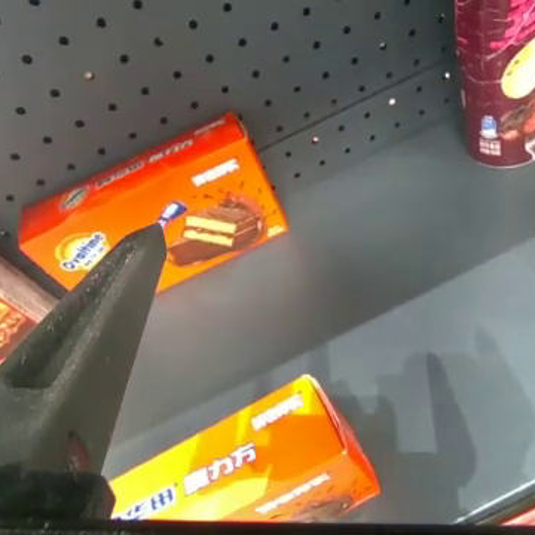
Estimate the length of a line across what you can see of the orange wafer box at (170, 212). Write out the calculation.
True span ~ 18.0 cm
Endpoints: (47, 271), (262, 170)
Span in pixels = sqrt((262 - 47)**2 + (271 - 170)**2) = 238 px
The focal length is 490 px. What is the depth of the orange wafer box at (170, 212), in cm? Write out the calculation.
Depth = focal length * true span / span in pixels = 490 * 18.0 / 238 = 37.1 cm
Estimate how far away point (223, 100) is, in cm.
37.0
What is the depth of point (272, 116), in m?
0.394
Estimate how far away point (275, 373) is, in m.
0.347
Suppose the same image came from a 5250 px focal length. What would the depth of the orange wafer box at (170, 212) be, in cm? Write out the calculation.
Depth = focal length * true span / span in pixels = 5250 * 18.0 / 238 = 397.1 cm
